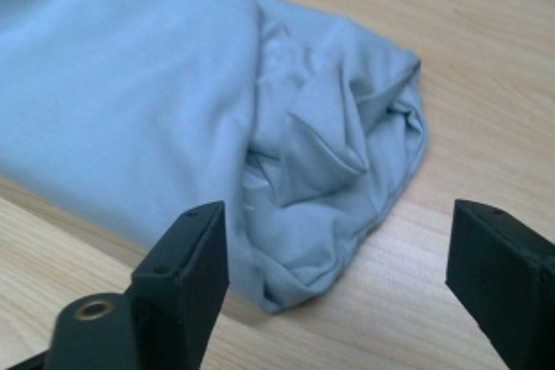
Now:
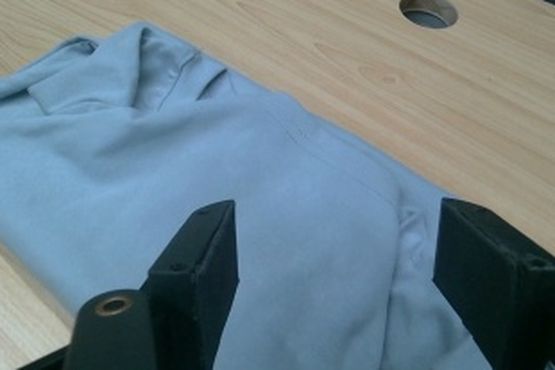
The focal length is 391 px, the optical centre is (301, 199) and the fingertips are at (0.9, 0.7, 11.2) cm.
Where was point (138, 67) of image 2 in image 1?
out of view
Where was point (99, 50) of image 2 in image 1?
out of view
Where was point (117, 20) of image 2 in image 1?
out of view
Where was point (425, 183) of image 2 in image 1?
[288, 5]
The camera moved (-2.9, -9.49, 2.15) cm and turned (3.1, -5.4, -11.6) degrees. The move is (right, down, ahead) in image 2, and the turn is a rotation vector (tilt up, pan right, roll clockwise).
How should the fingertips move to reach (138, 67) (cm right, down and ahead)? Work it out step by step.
Match in image 1: out of view, so can't triangulate
Depth ≈ 21.9 cm
Right of the camera = (x - centre x) × depth / focal length = (138 - 301) × 21.9 / 391 = -9.1 cm
Down from the camera = (y - centre y) × depth / focal length = (67 - 199) × 21.9 / 391 = -7.4 cm
Offset = (right, down, depth) - fingertips = (-9.1, -7.4, 21.9) - (0.9, 0.7, 11.2) = (-10.0, -8.1, 10.7) cm
Between the fingers? no
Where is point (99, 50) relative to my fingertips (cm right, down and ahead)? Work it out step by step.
Match in image 1: out of view, so can't triangulate
Depth ≈ 22.4 cm
Right of the camera = (x - centre x) × depth / focal length = (99 - 301) × 22.4 / 391 = -11.6 cm
Down from the camera = (y - centre y) × depth / focal length = (50 - 199) × 22.4 / 391 = -8.5 cm
Offset = (right, down, depth) - fingertips = (-11.6, -8.5, 22.4) - (0.9, 0.7, 11.2) = (-12.5, -9.2, 11.2) cm
Between the fingers? no
